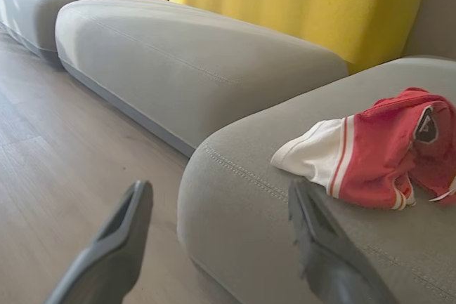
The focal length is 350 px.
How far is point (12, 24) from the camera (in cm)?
184.1
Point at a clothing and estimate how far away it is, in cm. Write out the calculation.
Pixel: (395, 146)
Edge pixels: (366, 110), (376, 207)
Span in the image = √((376 - 366)² + (207 - 110)²) = 98 px
True span ≈ 12.7 cm
Depth = focal length · true span / span in the image = 350 · 12.7 / 98 = 45.4 cm
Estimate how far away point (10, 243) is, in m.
0.774
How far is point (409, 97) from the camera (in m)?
0.433
